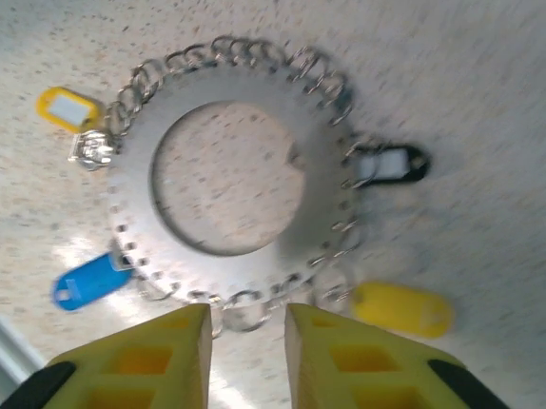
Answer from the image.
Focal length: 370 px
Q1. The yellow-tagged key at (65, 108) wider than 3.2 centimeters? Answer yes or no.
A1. No

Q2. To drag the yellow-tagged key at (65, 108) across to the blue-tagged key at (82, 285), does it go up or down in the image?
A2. down

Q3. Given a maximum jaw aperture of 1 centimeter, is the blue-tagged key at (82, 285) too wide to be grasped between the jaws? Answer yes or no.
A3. Yes

